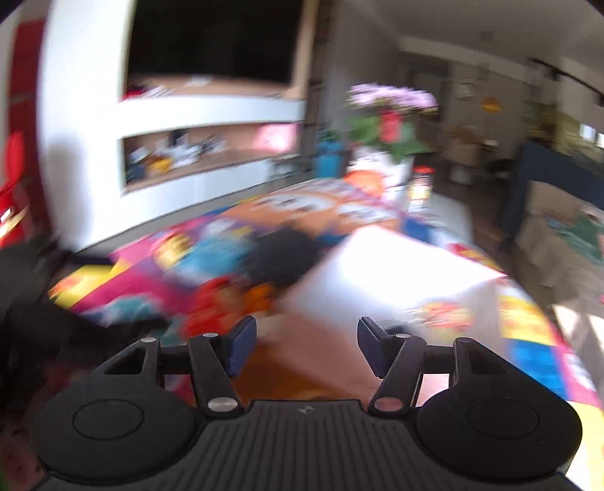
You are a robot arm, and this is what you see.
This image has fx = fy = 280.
Quick check: how far is the surface at (501,250) from the surface at (466,379)? (Unit: mm) Number only. 2182
camera-to-surface at (373,65) minus camera-to-surface at (383,186)? (Unit: mm) Number only. 2534
Tell me the distance between the camera and the surface at (501,250). (Unit: mm) Number only. 1727
Camera-to-surface at (451,139) range? (Unit: mm) Number only. 3221
I want to know how far the surface at (202,361) is from the camera. (Unit: mm) Number only. 75
